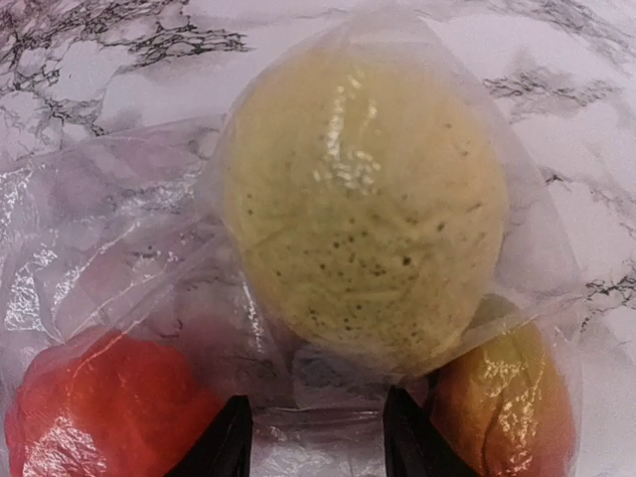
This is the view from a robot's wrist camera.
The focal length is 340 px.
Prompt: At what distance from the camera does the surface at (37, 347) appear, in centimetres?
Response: Around 13.0 centimetres.

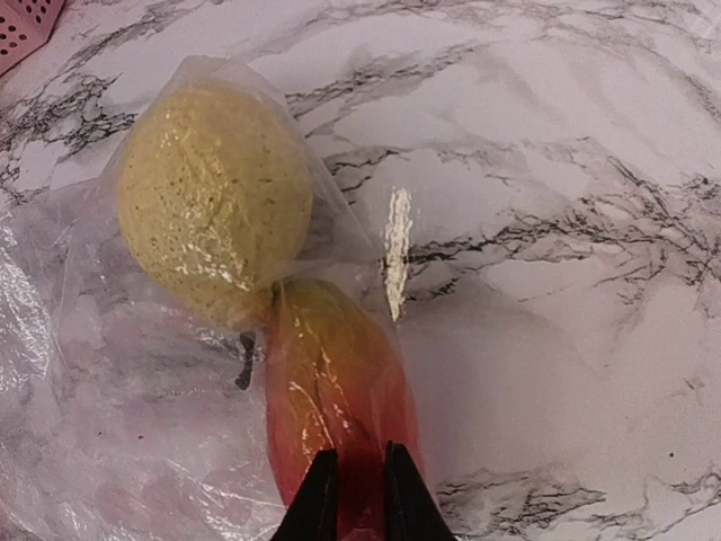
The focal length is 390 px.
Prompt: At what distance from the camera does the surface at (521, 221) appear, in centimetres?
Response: Around 15.4 centimetres.

